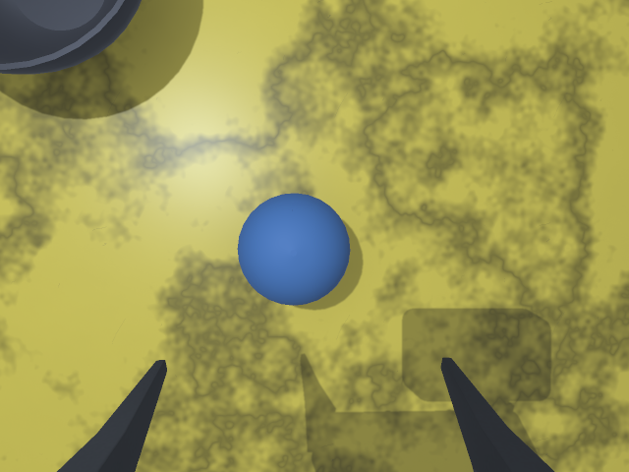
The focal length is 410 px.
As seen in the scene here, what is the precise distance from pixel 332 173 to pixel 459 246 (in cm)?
10.1

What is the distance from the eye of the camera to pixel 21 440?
27.8cm

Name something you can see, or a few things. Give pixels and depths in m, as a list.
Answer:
- ball (294, 249): 0.214 m

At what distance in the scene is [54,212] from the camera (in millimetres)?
274

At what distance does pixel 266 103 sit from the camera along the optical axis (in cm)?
27.7

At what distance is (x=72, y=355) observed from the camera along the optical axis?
10.91 inches

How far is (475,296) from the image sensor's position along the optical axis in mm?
286

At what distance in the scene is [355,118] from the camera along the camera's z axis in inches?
11.00

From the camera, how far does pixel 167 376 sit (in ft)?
0.918

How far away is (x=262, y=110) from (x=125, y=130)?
0.092 metres

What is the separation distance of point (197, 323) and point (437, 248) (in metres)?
0.173

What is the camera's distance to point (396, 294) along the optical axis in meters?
0.284

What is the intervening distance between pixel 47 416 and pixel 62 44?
0.805 feet

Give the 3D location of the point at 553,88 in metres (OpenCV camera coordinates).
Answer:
(0.165, -0.101, 0.284)

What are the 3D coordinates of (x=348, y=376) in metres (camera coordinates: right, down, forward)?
(0.023, 0.097, 0.285)
